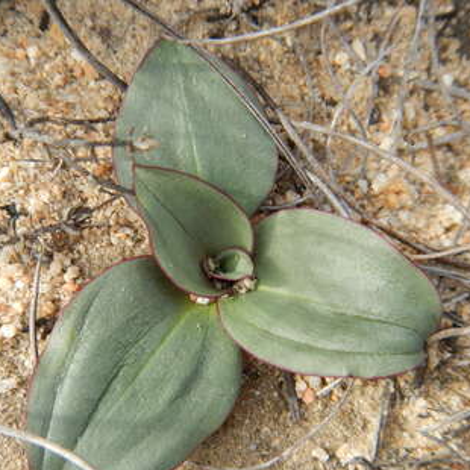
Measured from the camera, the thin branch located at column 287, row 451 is 15.6 centimeters away.
